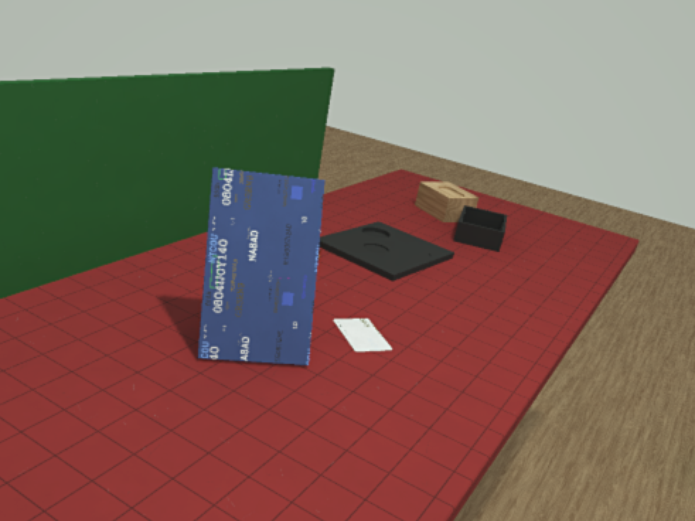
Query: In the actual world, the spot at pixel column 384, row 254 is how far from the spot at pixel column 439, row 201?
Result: roughly 0.322 m
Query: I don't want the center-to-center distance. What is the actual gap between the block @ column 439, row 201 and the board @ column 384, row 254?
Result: roughly 0.165 m
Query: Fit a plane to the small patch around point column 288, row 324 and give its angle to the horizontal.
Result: roughly 66 deg
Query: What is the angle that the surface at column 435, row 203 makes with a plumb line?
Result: roughly 0 deg
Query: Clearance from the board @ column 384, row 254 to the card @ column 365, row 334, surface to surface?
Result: roughly 0.157 m
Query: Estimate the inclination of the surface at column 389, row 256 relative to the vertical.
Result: roughly 87 deg
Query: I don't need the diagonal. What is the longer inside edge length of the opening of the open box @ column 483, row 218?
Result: roughly 0.115 m
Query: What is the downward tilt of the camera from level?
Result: roughly 22 deg
